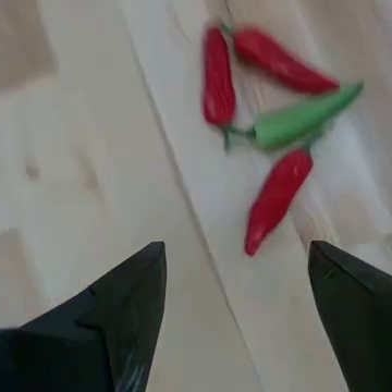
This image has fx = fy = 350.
How far does the loose chillies located at 296,120 sit from the gripper fingertips in centimetres? A rough figure will do. Digits only.
Answer:
9
